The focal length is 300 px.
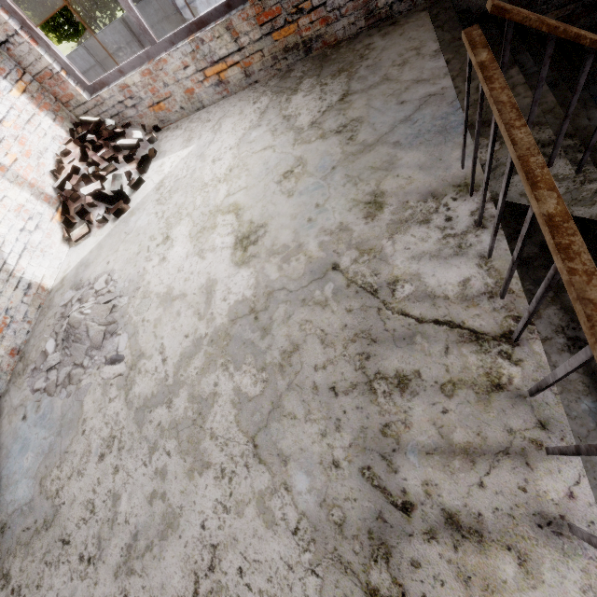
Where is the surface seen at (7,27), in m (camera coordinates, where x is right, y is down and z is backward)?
(-3.33, -3.10, -3.42)

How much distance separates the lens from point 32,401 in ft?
9.49

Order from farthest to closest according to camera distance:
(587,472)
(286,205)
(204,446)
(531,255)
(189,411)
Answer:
(531,255), (587,472), (286,205), (189,411), (204,446)

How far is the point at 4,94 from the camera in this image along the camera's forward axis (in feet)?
11.7

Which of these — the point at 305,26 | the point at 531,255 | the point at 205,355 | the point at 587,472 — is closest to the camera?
the point at 205,355

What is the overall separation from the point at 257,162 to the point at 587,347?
2997 millimetres

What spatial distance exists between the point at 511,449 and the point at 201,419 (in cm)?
178

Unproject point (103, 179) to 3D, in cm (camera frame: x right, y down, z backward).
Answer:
(-258, -157, -394)

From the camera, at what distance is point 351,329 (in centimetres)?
190

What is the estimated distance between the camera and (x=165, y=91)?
398 centimetres

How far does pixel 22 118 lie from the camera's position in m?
3.71

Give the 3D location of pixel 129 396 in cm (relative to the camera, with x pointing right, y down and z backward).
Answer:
(-137, 79, -241)

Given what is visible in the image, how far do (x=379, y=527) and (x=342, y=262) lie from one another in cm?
153

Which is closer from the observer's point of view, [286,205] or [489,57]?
[489,57]

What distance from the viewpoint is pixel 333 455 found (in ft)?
5.33

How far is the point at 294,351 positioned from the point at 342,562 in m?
1.10

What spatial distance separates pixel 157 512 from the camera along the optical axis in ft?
6.21

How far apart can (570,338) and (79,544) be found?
5927 millimetres

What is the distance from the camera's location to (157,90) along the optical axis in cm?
398

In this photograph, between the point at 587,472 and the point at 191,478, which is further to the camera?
the point at 587,472

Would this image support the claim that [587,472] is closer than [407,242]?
No

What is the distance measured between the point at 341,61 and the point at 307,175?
1.66 metres

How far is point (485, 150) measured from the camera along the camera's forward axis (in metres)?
2.06
